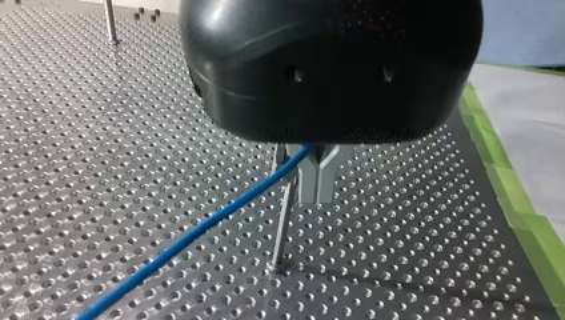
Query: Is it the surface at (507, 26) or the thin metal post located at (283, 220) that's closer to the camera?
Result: thin metal post located at (283, 220)
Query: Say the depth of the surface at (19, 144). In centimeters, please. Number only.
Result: 43.9
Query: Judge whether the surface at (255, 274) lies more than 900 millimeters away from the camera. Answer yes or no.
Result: No.
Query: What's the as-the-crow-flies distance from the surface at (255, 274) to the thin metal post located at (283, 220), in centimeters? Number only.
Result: 6.3
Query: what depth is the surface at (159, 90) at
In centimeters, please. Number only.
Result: 56.0
